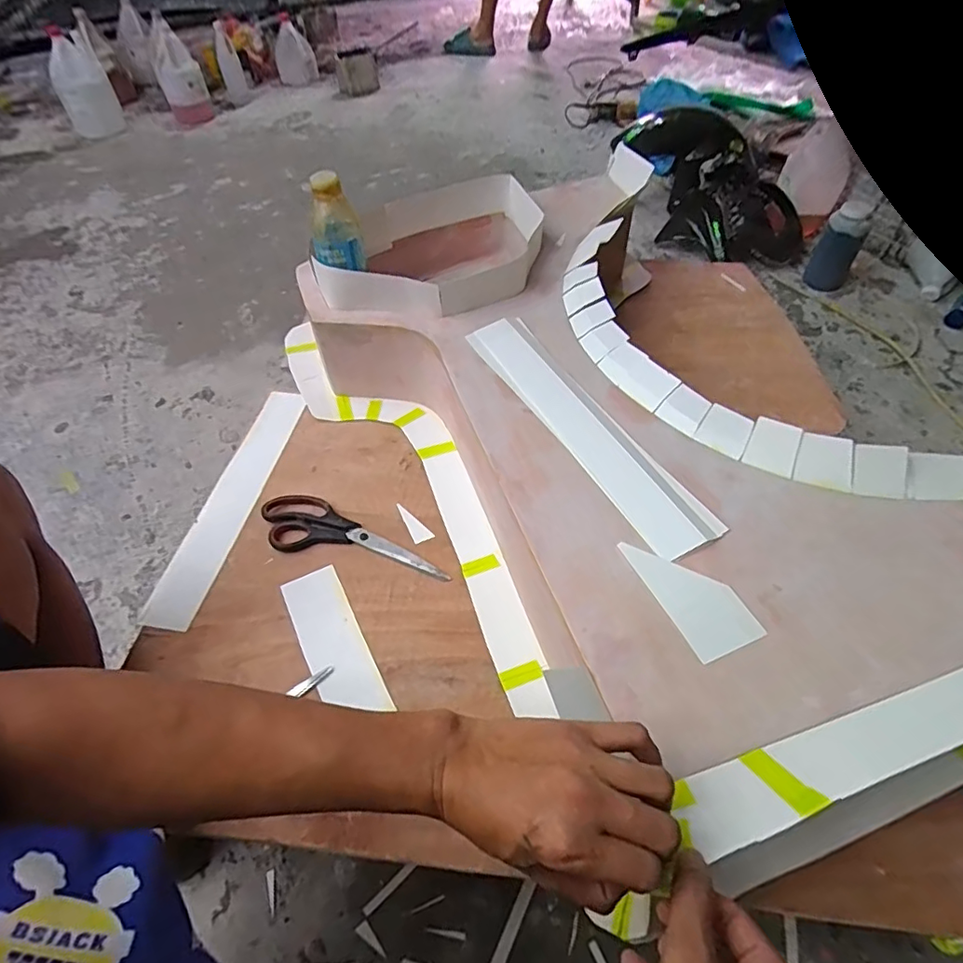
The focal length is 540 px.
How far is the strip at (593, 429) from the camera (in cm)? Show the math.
Opposite edges: (476, 329), (698, 549)
Physical size across the view ≈ 31.8 cm
Apparent size = √((698 − 476)² + (549 − 329)²) = 313 px
Distance = focal length × physical size / apparent size = 540 × 31.8 / 313 = 54.9 cm
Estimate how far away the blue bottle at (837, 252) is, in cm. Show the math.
Opposite edges: (859, 201), (817, 292)
Physical size across the view ≈ 24.8 cm
Apparent size = √((859 − 817)² + (292 − 201)²) = 100 px
Distance = focal length × physical size / apparent size = 540 × 24.8 / 100 = 133.9 cm
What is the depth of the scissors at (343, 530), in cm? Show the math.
Opposite edges: (270, 545), (450, 577)
Physical size across the view ≈ 21.4 cm
Apparent size = √((450 − 270)² + (577 − 545)²) = 183 px
Distance = focal length × physical size / apparent size = 540 × 21.4 / 183 = 63.1 cm
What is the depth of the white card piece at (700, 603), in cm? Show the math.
Opposite edges: (622, 542), (711, 662)
Physical size across the view ≈ 12.1 cm
Apparent size = √((711 − 622)² + (662 − 542)²) = 149 px
Distance = focal length × physical size / apparent size = 540 × 12.1 / 149 = 43.9 cm
